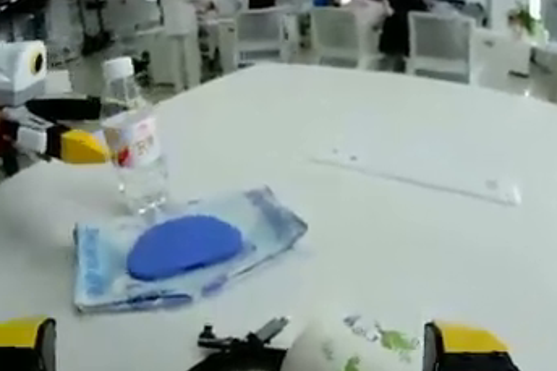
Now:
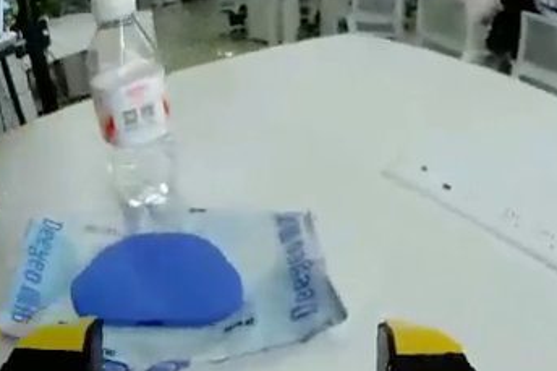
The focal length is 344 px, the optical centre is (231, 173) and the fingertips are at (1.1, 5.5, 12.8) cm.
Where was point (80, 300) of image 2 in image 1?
[135, 269]
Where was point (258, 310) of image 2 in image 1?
[256, 242]
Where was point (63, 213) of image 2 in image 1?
[95, 223]
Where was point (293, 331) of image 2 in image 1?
[281, 244]
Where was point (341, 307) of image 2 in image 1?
[303, 223]
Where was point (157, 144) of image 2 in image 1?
[155, 165]
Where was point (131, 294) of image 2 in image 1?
[173, 254]
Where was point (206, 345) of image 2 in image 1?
[232, 268]
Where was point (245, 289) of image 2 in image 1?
[243, 234]
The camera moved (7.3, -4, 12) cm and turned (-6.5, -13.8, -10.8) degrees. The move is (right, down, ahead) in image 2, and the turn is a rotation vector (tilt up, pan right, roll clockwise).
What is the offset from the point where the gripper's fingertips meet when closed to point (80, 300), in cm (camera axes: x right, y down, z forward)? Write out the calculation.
Match in image 1: (135, 269)
Lens distortion: too large to triangulate
Depth ≈ 19.2 cm
Right of the camera ≈ -9.6 cm
Down from the camera ≈ 8.0 cm
Offset = (right, down, depth) − fingertips = (-9.6, 8.0, 19.2) − (1.1, 5.5, 12.8) = (-10.7, 2.5, 6.4) cm
Would closing now pinch that exact spot? no
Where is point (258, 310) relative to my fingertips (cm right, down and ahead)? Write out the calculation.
Match in image 1: (256, 242)
Lens distortion: too large to triangulate
Depth ≈ 18.3 cm
Right of the camera ≈ 1.5 cm
Down from the camera ≈ 7.7 cm
Offset = (right, down, depth) − fingertips = (1.5, 7.7, 18.3) − (1.1, 5.5, 12.8) = (0.4, 2.2, 5.5) cm
Would closing now pinch that exact spot? no
